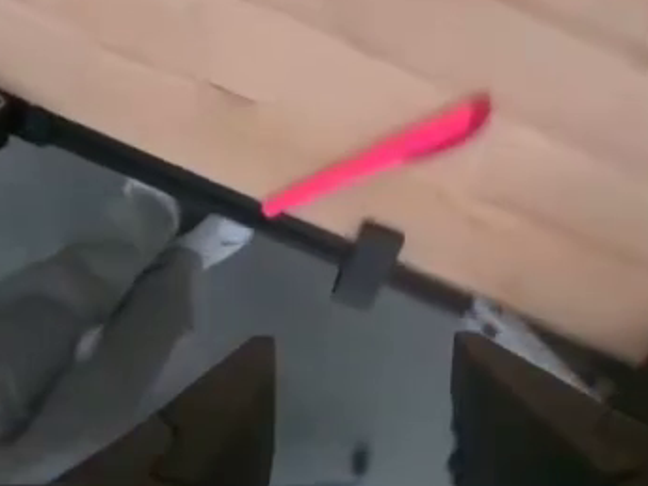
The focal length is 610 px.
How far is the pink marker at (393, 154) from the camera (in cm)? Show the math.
Physical span ≈ 13.6 cm
Edges: (267, 214), (488, 110)
Span in the image = √((488 − 267)² + (214 − 110)²) = 244 px
Distance = focal length × physical span / span in the image = 610 × 13.6 / 244 = 34.0 cm
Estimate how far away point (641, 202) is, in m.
0.315
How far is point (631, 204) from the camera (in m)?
0.317
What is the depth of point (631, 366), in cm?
37.5
